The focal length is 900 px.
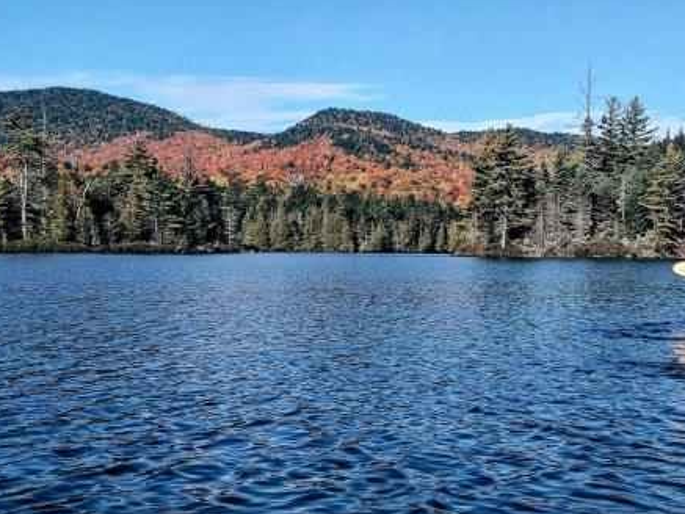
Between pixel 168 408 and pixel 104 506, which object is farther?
pixel 168 408

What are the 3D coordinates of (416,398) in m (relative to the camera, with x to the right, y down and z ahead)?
(1.85, 3.53, 22.41)

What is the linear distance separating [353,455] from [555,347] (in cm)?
1780

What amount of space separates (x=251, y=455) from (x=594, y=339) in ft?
70.3

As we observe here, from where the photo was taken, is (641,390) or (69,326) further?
(69,326)

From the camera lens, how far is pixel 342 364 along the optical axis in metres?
28.6

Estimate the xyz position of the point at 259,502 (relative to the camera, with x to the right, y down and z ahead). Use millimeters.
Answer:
(-1217, 3683, 13808)

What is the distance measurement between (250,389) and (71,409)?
460cm

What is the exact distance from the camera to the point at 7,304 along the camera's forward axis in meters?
50.3

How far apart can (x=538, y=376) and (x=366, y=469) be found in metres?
11.4

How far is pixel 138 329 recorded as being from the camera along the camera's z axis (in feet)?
128

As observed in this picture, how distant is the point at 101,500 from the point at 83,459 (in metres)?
2.71

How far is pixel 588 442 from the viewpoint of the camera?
679 inches

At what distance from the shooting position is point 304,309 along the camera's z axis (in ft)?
164

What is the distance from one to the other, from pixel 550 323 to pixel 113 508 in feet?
101

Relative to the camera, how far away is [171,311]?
1908 inches

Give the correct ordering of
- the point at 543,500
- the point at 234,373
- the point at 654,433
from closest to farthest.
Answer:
the point at 543,500
the point at 654,433
the point at 234,373

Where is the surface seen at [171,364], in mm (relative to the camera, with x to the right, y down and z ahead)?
(-5221, 3330, 28715)

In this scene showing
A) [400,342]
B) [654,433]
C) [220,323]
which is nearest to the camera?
[654,433]

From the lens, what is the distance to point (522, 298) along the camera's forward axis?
5781cm

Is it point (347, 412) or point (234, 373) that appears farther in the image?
point (234, 373)

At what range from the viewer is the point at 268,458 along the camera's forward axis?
54.1 feet

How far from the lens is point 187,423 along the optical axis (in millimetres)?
19623
